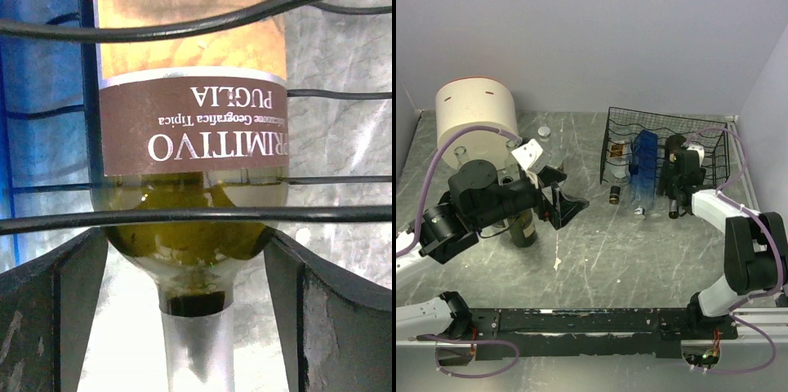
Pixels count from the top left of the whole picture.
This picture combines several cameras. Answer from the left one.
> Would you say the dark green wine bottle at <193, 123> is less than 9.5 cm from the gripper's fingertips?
yes
